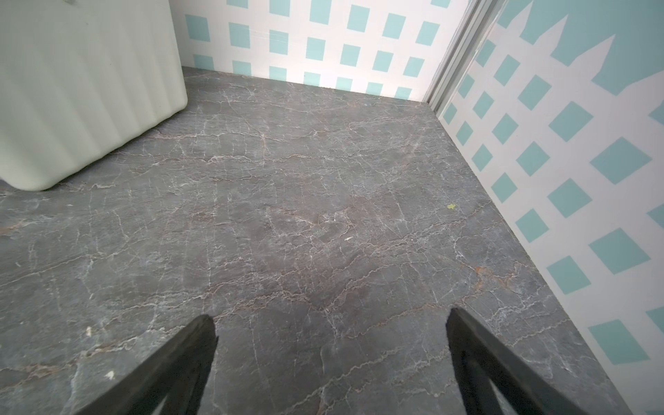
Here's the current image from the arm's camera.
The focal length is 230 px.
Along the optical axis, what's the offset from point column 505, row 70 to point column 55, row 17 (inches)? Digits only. -7.3
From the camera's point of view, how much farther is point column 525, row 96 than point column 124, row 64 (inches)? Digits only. 4.3
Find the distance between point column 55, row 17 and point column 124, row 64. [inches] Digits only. 1.9
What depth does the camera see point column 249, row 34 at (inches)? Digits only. 14.3
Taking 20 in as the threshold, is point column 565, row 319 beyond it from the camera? No.
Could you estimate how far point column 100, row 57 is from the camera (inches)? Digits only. 7.1
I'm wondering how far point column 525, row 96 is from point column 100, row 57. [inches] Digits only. 18.0
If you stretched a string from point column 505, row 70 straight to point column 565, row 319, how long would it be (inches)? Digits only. 12.1
